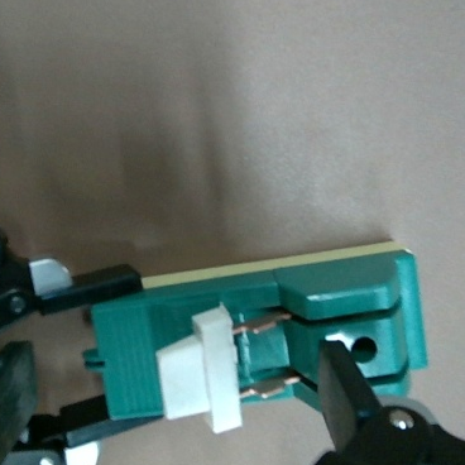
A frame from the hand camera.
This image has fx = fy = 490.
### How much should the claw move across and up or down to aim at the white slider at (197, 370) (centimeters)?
Right 0.8 centimetres, down 0.0 centimetres.

